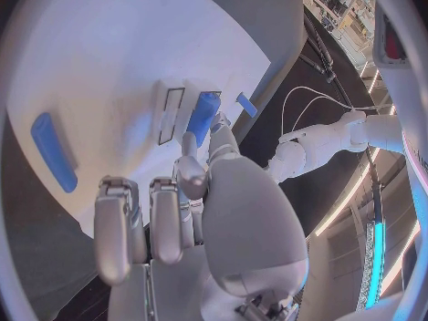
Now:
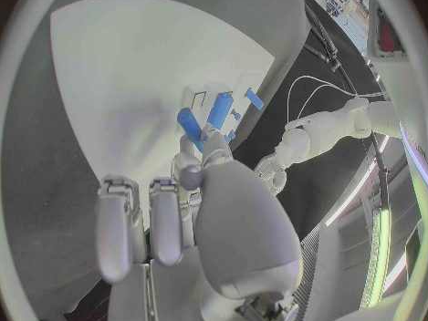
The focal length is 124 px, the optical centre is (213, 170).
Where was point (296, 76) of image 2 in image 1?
[291, 86]
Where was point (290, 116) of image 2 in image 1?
[285, 128]
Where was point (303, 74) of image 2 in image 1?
[299, 84]
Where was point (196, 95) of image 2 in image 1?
[170, 91]
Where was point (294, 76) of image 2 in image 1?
[289, 86]
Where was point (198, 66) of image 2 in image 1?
[174, 53]
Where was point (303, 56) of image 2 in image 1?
[298, 66]
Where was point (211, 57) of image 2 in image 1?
[193, 45]
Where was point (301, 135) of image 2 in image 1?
[296, 148]
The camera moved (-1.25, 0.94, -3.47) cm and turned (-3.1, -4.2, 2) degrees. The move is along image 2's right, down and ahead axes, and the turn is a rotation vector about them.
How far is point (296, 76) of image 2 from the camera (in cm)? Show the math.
Same point in image 1: (291, 86)
Lens distortion: too large to triangulate
Depth ≈ 51.1 cm
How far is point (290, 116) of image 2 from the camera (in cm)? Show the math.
Same point in image 1: (285, 128)
Lens distortion: too large to triangulate
Depth ≈ 60.9 cm
